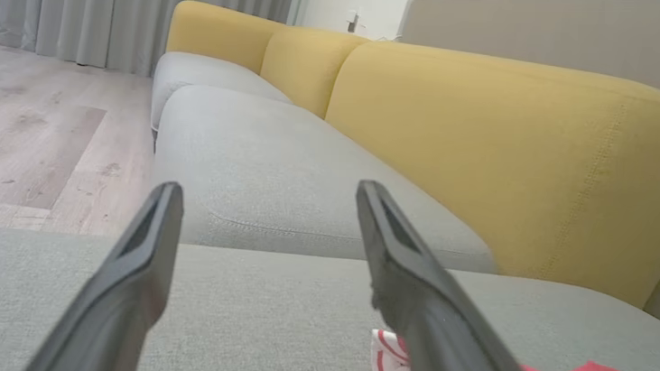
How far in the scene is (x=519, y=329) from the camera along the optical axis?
460 millimetres

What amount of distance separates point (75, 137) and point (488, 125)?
4.907 feet

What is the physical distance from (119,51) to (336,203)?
10.457ft

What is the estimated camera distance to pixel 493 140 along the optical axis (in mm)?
937

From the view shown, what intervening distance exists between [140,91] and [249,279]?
8.995 ft

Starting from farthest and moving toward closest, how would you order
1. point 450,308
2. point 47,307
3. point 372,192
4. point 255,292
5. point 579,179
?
1. point 579,179
2. point 255,292
3. point 47,307
4. point 372,192
5. point 450,308

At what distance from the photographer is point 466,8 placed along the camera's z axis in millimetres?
1599

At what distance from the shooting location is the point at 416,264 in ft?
0.263

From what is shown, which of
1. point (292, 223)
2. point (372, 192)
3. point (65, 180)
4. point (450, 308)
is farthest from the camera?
point (65, 180)

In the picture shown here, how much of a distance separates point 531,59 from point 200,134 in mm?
957

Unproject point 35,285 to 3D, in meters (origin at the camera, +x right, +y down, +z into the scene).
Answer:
(-0.213, 0.074, 0.296)

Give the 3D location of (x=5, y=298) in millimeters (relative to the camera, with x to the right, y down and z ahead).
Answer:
(-220, 78, 273)

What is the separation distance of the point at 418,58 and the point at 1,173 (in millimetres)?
1274

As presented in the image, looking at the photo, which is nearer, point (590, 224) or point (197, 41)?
point (590, 224)

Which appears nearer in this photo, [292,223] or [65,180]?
[292,223]

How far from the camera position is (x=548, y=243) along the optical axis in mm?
814

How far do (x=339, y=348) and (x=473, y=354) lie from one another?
28.6cm

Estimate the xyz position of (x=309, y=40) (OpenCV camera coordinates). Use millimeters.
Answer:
(-98, -678, 2026)

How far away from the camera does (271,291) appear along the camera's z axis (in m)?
0.389

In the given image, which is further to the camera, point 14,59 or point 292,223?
point 14,59

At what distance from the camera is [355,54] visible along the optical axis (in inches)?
64.60

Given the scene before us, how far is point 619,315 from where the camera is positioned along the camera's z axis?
2.025 ft

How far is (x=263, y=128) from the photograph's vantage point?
1.042m
